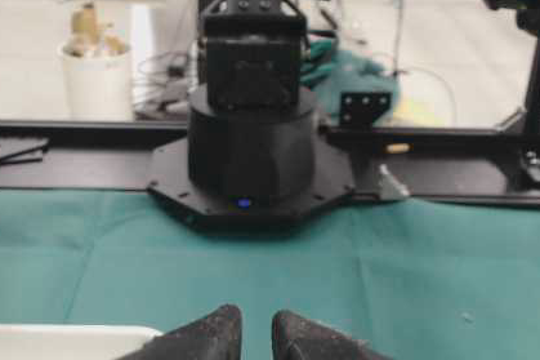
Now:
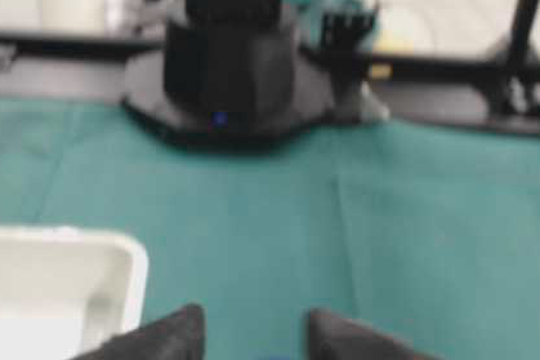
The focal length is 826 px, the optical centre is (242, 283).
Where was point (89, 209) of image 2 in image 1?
[119, 299]
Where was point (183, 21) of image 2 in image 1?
[206, 109]
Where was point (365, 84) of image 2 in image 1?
[384, 163]
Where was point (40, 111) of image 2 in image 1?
[70, 202]
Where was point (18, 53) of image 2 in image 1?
[49, 145]
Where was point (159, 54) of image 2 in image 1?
[183, 141]
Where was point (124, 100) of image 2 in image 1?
[151, 187]
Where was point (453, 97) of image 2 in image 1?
[471, 172]
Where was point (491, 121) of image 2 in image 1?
[510, 195]
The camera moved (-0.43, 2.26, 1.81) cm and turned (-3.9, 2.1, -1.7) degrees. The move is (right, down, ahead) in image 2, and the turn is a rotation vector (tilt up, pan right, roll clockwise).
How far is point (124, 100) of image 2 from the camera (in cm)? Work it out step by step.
In image 1: (151, 187)
Lens distortion: small
With the camera's turn undone = (151, 187) rotated by (3.9, -2.1, 1.7) degrees = (123, 126)
Parallax in y = 126 − 100 = 26 px
Pixels from centre = 126 − 283 = -157 px
Depth = (focal length × move down − pixels from centre × move ahead) / parallax = (826 × 2.26 − (-157) × 1.81) / 26 = (1866.76 − (-284.17)) / 26 = 2150.93 / 26 = 82.7 cm
